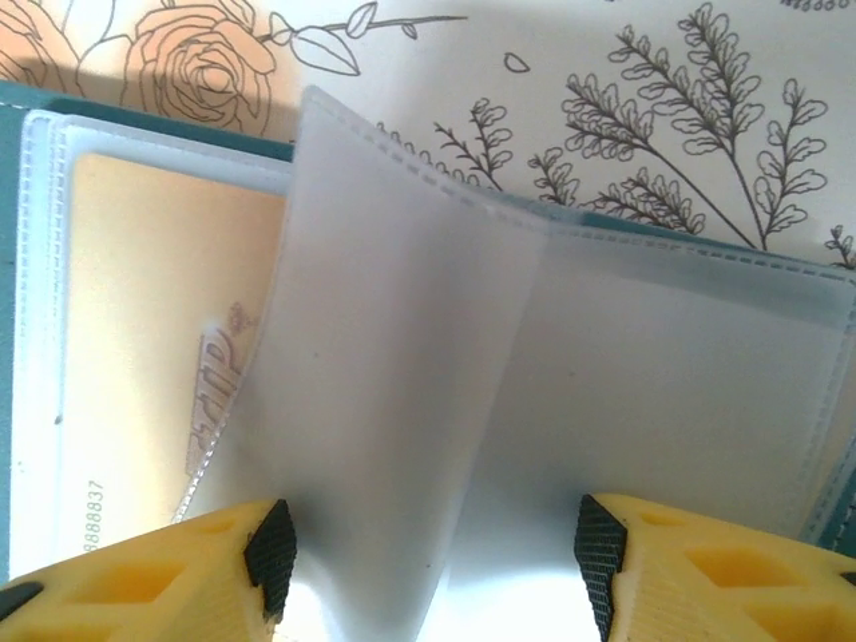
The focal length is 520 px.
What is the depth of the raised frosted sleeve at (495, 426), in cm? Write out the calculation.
Real size ~ 10.4 cm
Edge pixels: (256, 348), (801, 527)
Apparent size = sqrt((801 - 256)**2 + (527 - 348)**2) = 574 px
Distance = focal length * real size / apparent size = 520 * 10.4 / 574 = 9.4 cm
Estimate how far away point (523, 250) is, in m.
0.09
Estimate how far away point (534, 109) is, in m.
0.08
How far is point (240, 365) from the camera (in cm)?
9.9
